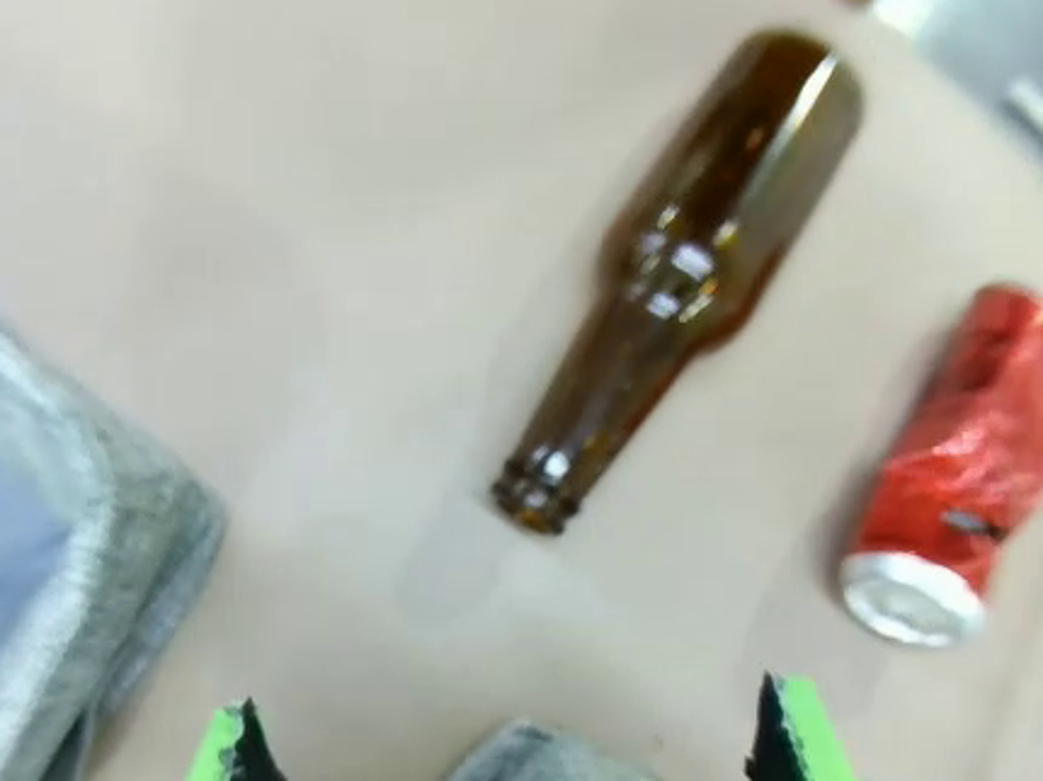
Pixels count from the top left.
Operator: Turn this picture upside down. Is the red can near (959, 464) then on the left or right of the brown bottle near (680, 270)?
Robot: left
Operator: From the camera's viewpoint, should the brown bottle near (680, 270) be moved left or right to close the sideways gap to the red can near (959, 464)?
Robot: right
